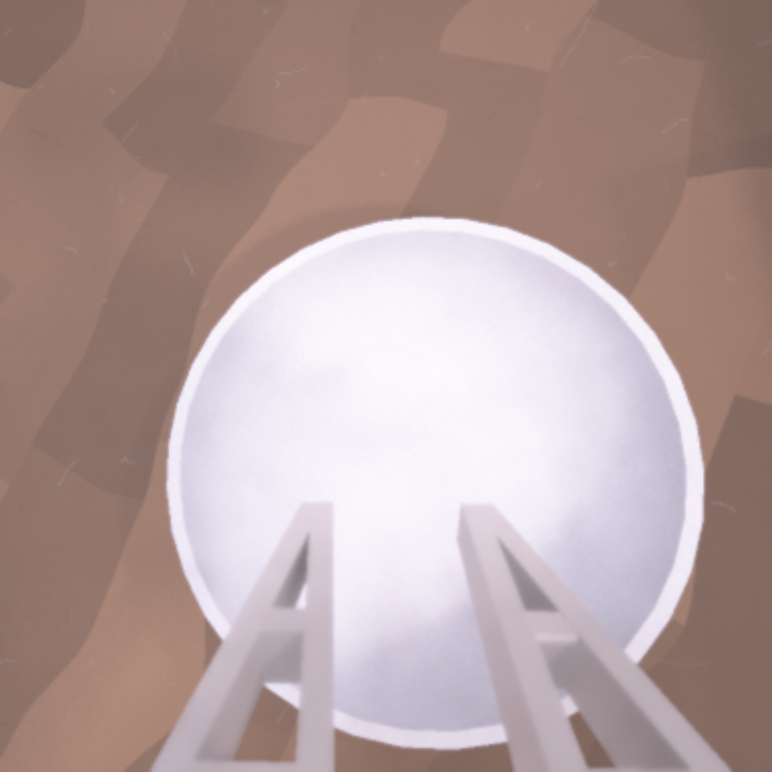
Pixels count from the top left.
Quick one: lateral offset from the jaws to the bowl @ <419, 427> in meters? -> Right: 0.013 metres.
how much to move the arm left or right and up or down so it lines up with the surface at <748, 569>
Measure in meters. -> Right: 0.087 metres and down: 0.040 metres.
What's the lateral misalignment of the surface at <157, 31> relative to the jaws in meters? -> Left: 0.071 metres.
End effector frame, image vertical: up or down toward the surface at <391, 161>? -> Up.
